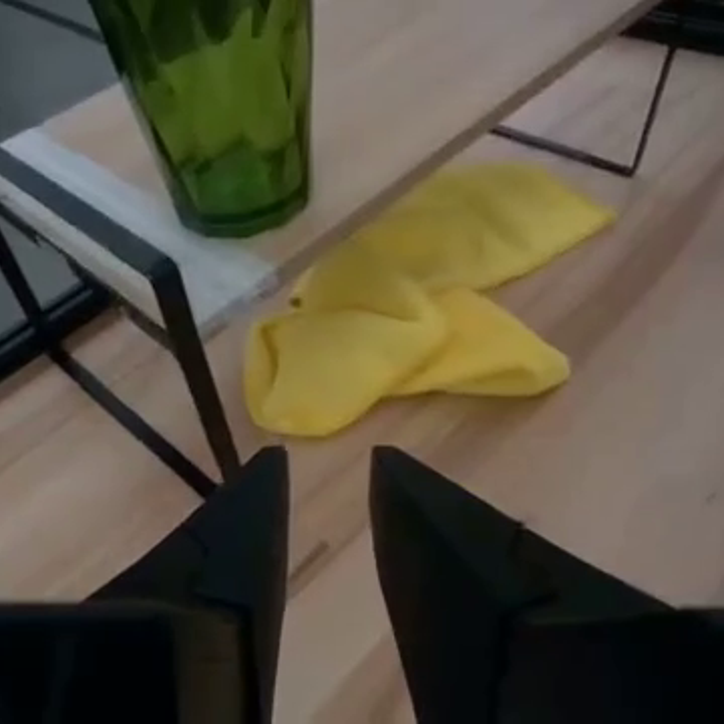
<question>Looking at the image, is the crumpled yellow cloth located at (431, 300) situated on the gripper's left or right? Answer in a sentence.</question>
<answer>Horizontally, the crumpled yellow cloth located at (431, 300) is offset from the gripper to the right.</answer>
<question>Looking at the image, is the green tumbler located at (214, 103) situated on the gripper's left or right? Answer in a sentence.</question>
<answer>Horizontally, the green tumbler located at (214, 103) is offset from the gripper to the left.</answer>
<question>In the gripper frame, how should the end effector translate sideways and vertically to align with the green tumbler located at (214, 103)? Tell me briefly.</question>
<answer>The gripper should go 3.2 cm left and 6.5 cm up.</answer>
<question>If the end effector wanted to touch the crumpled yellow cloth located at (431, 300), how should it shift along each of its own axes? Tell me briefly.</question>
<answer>Move 7.7 cm right, 3.3 cm down and 26.0 cm forward.</answer>
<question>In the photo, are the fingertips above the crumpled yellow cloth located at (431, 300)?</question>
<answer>No.</answer>
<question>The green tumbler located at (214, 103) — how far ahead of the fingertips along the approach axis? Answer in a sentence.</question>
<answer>The forward offset of the green tumbler located at (214, 103) from the gripper's fingertips along the gripper's pointing direction is 15.1 cm.</answer>
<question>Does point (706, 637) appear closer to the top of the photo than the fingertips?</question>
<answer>No.</answer>
